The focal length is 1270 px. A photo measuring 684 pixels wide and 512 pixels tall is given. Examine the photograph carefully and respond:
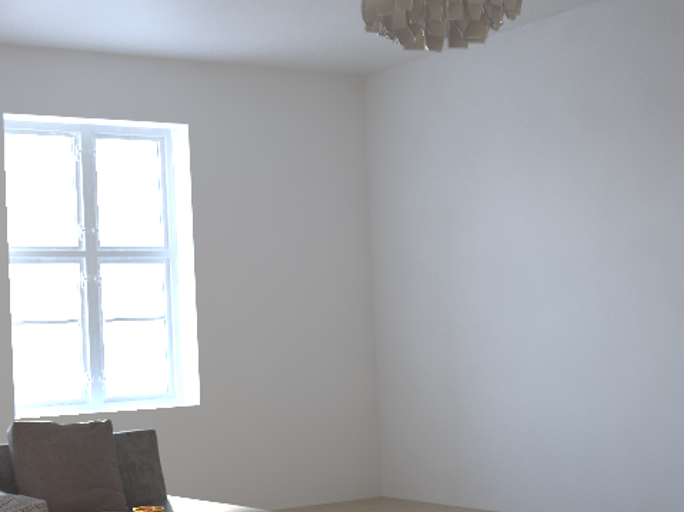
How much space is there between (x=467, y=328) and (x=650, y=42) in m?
2.01

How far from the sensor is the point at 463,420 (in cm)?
778

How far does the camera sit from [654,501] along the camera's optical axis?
6659mm

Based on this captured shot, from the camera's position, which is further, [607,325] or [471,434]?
[471,434]

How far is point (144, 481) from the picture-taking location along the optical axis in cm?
474

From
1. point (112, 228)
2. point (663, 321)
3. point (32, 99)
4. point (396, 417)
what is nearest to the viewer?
point (663, 321)

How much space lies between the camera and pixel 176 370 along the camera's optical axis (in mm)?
7745

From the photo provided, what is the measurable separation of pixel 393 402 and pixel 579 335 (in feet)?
5.37

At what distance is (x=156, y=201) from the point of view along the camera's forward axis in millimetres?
7806

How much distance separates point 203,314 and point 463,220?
65.7 inches

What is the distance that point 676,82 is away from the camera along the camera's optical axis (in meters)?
6.58

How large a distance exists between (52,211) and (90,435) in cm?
309

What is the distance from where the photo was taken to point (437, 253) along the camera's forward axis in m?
7.97

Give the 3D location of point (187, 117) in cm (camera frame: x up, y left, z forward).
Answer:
(84, 94, 770)

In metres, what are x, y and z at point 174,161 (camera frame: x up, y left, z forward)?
(0.59, 1.04, 7.82)

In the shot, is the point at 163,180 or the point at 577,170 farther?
the point at 163,180

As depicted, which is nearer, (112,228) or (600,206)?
(600,206)

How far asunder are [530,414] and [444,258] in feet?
3.75

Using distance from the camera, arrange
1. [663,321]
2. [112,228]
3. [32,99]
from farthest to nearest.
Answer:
[112,228], [32,99], [663,321]

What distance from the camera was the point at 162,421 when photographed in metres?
7.42

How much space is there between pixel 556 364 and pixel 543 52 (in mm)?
1742

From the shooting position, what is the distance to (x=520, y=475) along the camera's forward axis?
740 centimetres

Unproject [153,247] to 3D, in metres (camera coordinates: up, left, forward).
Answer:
(0.05, 1.16, 7.74)
